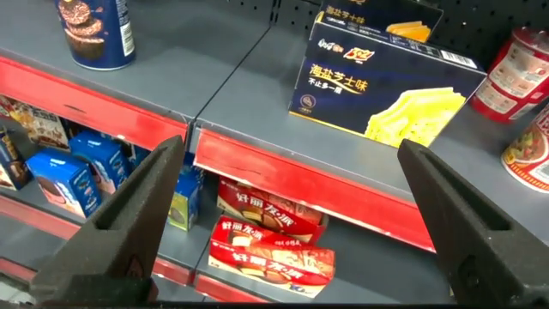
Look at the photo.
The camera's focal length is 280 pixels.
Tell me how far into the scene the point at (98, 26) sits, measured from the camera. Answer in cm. 28.5 cm.
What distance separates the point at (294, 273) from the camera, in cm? 55.2 cm.
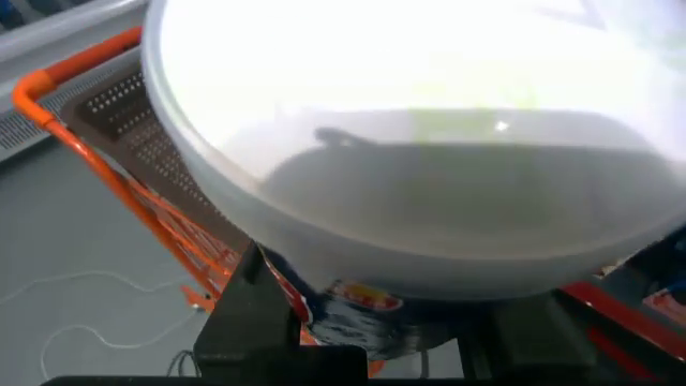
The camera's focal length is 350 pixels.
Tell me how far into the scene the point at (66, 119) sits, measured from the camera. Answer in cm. 48.5 cm.
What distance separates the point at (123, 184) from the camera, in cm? 49.2 cm.
